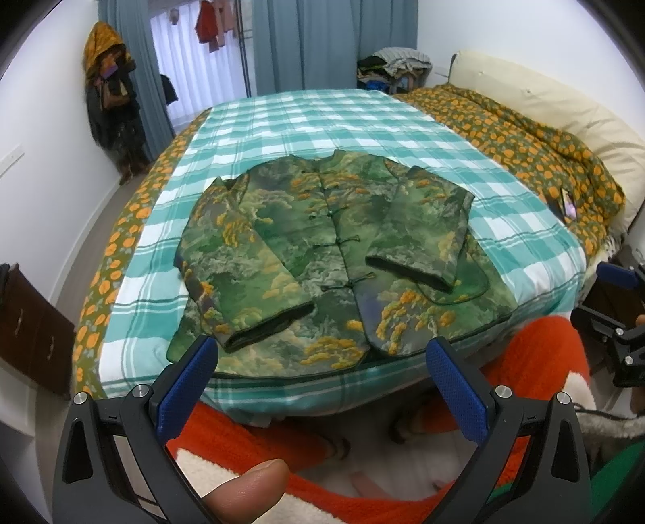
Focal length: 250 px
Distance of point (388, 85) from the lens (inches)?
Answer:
77.2 in
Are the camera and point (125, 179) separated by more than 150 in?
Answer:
no
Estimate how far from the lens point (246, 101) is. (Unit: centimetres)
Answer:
135.9 cm
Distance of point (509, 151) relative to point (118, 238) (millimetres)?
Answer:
1468 mm
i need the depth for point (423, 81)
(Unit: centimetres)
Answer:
190.2 cm
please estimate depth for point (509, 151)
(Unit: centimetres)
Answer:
77.1 cm
